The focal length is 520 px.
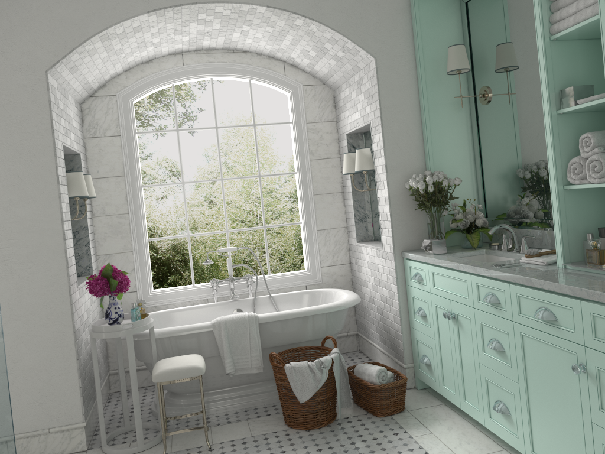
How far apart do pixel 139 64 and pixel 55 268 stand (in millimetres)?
2231

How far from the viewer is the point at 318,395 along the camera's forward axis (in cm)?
376

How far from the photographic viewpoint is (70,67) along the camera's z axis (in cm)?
400

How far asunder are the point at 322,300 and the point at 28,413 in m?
2.57

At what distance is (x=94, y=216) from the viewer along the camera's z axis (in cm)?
495

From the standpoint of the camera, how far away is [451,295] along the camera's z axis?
3578 millimetres

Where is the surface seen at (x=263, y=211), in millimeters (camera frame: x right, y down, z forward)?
(-400, 71, 5329)

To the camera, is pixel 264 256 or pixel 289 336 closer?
pixel 289 336

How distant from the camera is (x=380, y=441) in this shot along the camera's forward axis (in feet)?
11.5

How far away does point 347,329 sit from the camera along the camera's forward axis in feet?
18.0

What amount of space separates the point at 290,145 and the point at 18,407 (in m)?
7.57

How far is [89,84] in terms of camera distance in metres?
4.66

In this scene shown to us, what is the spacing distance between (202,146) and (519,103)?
7304 mm

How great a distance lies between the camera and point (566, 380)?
2543mm

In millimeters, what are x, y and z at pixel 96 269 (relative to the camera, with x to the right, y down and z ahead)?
(-1919, 604, 4878)

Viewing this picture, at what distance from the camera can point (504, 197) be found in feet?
13.4

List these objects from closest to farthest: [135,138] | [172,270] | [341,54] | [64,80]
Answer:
[64,80] < [341,54] < [135,138] < [172,270]

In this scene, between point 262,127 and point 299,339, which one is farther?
point 262,127

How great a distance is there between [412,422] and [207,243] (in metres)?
7.03

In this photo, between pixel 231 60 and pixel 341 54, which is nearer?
pixel 341 54

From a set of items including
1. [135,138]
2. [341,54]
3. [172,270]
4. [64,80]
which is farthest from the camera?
[172,270]

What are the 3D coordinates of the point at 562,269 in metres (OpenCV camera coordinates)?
(1.42, 0.35, 2.87)

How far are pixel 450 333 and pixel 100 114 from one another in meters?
3.67
